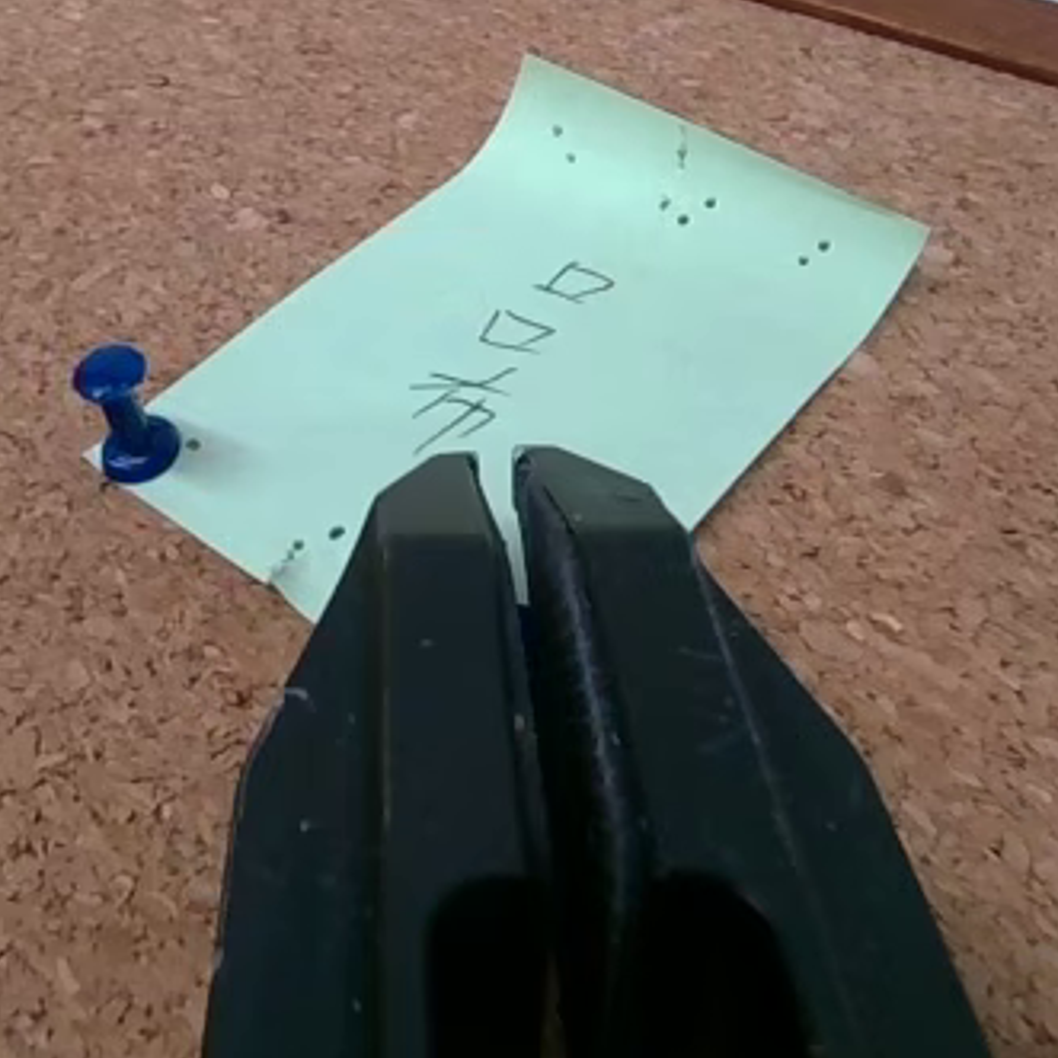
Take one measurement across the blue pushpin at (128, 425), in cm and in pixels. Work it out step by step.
Physical size ~ 1.4 cm
Edges: (93, 349), (152, 477)
Size in the image = sqrt((152 - 93)**2 + (477 - 349)**2) = 141 px
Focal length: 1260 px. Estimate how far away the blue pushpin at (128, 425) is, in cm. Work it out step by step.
Distance from the camera = focal length * physical size / size in the image = 1260 * 1.4 / 141 = 12.5 cm
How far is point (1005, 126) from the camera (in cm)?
15.7
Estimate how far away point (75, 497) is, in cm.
11.9
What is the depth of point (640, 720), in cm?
6.6
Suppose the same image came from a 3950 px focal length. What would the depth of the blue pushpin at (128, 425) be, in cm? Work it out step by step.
Distance from the camera = focal length * physical size / size in the image = 3950 * 1.4 / 141 = 39.2 cm
